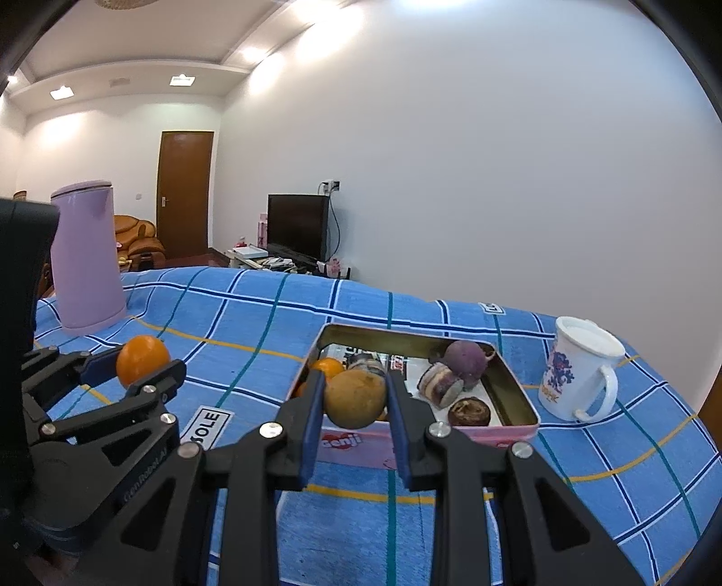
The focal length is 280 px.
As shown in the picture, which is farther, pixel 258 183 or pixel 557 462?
pixel 258 183

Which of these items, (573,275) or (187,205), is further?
(187,205)

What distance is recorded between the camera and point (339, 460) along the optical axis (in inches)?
7.29

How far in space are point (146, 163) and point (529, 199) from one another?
184.52 inches

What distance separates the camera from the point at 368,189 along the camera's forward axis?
1.59m

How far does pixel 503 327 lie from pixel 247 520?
0.38 metres

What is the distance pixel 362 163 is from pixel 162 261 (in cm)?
268.8

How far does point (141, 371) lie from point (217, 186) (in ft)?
14.67

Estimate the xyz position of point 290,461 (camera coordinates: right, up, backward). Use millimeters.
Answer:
(-18, -44, -69)

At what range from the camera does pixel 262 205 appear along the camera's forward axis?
260.2 centimetres

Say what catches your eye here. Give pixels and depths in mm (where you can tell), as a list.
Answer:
- matte purple round fruit (465, 358): 264 mm
- duller yellow-brown round fruit (354, 397): 103 mm
- pink rectangular metal tin (518, 426)

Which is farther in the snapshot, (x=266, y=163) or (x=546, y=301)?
(x=266, y=163)

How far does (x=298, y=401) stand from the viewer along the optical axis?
3.76 inches

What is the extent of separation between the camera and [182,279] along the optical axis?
15.39 inches

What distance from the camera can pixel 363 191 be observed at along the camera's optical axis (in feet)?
5.34

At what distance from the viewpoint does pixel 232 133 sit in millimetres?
3054

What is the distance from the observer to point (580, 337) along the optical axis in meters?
0.23

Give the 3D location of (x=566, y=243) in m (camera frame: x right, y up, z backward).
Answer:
(0.880, 0.268, -0.869)
